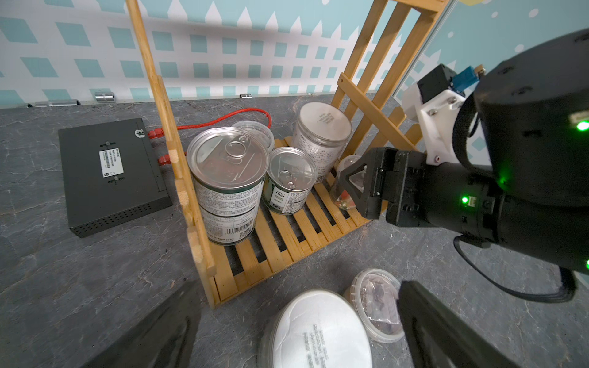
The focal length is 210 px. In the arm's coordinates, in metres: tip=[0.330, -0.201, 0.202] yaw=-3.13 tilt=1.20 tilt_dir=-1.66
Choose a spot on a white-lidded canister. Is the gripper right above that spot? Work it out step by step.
White-lidded canister: pixel (316, 334)
Where the gripper would land: (256, 338)
Offset right in the image ≈ 0.039 m
Offset up in the image ≈ -0.004 m
Image right, in the arm's axes = (cos(yaw), sin(yaw)) = (cos(-3.13), sin(-3.13)) = (-1.000, -0.012)
Image up, in the arm's axes = (-sin(yaw), cos(yaw)) = (0.012, -1.000)
Move = offset right · image right + offset up · image up = 0.039 · (-1.000, -0.012) + (-0.004) · (0.012, -1.000) = (-0.039, 0.004) m
New position = tip + move = (0.330, -0.201) + (-0.039, 0.004) = (0.291, -0.197) m
Length of the move = √((-0.039)² + 0.004²) = 0.039 m
Lined up (within 0.02 m)? 0.039 ≥ 0.02, so no
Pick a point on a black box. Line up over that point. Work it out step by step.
Black box: pixel (113, 180)
Where the gripper would land: (256, 338)
Offset right in the image ≈ -0.208 m
Offset up in the image ≈ 0.148 m
Image right, in the arm's axes = (cos(yaw), sin(yaw)) = (cos(-3.13), sin(-3.13)) = (-1.000, -0.012)
Image up, in the arm's axes = (-sin(yaw), cos(yaw)) = (0.012, -1.000)
Move = offset right · image right + offset up · image up = -0.208 · (-1.000, -0.012) + 0.148 · (0.012, -1.000) = (0.210, -0.146) m
New position = tip + move = (0.330, -0.201) + (0.210, -0.146) = (0.540, -0.347) m
Length of the move = √(0.210² + (-0.146)²) = 0.256 m
Lined up before the move (within 0.02 m)? 0.256 ≥ 0.02, so no
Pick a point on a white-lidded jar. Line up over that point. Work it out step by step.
White-lidded jar: pixel (322, 134)
Where the gripper would land: (256, 338)
Offset right in the image ≈ 0.051 m
Offset up in the image ≈ 0.207 m
Image right, in the arm's axes = (cos(yaw), sin(yaw)) = (cos(-3.13), sin(-3.13)) = (-1.000, -0.012)
Image up, in the arm's axes = (-sin(yaw), cos(yaw)) = (0.012, -1.000)
Move = offset right · image right + offset up · image up = 0.051 · (-1.000, -0.012) + 0.207 · (0.012, -1.000) = (-0.049, -0.208) m
New position = tip + move = (0.330, -0.201) + (-0.049, -0.208) = (0.281, -0.409) m
Length of the move = √((-0.049)² + (-0.208)²) = 0.214 m
Lined up before the move (within 0.02 m)? 0.214 ≥ 0.02, so no
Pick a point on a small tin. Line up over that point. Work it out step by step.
Small tin: pixel (291, 177)
Where the gripper would land: (256, 338)
Offset right in the image ≈ 0.018 m
Offset up in the image ≈ 0.162 m
Image right, in the arm's axes = (cos(yaw), sin(yaw)) = (cos(-3.13), sin(-3.13)) = (-1.000, -0.012)
Image up, in the arm's axes = (-sin(yaw), cos(yaw)) = (0.012, -1.000)
Move = offset right · image right + offset up · image up = 0.018 · (-1.000, -0.012) + 0.162 · (0.012, -1.000) = (-0.016, -0.162) m
New position = tip + move = (0.330, -0.201) + (-0.016, -0.162) = (0.314, -0.363) m
Length of the move = √((-0.016)² + (-0.162)²) = 0.163 m
Lined up before the move (within 0.02 m)? 0.163 ≥ 0.02, so no
